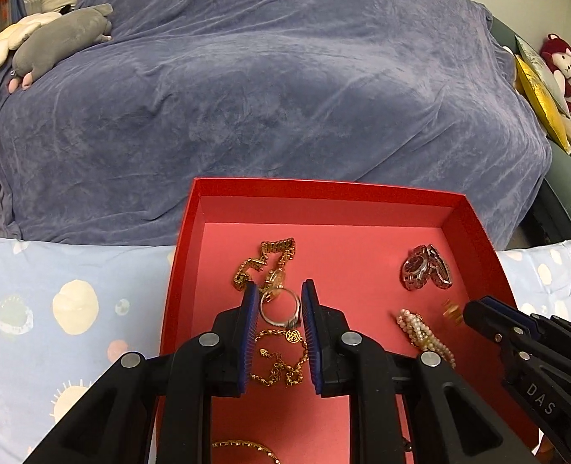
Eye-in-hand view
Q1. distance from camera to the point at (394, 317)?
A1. 17.9 cm

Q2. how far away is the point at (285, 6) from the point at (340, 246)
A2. 86.5 cm

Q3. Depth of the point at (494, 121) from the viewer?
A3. 56.9 cm

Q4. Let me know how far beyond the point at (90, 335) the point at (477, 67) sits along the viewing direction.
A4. 56.4 cm

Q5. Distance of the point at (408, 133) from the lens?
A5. 56.7 cm

